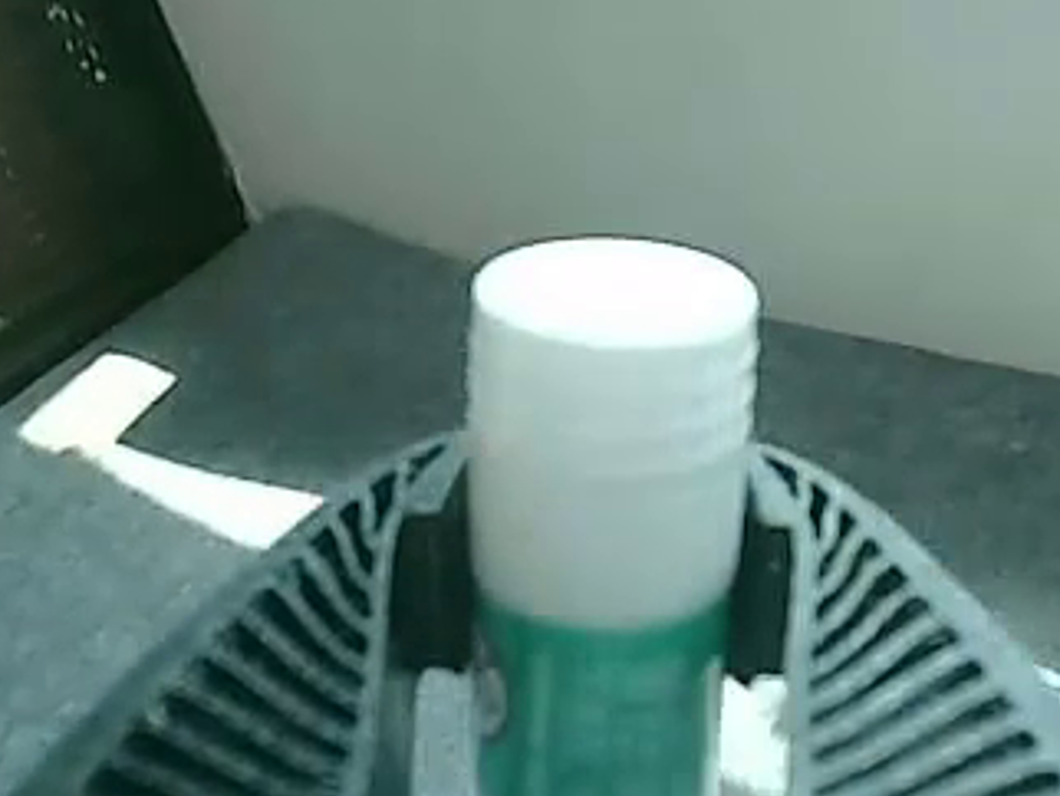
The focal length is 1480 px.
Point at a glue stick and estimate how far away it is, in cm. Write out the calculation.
Location: (613, 343)
Opposite edges: (477, 609), (724, 617)
Span in the image = sqrt((724 - 477)**2 + (617 - 609)**2) = 247 px
Physical span ~ 1.9 cm
Distance = focal length * physical span / span in the image = 1480 * 1.9 / 247 = 11.4 cm
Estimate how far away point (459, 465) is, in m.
0.118
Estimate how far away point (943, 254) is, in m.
0.521
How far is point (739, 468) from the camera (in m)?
0.114
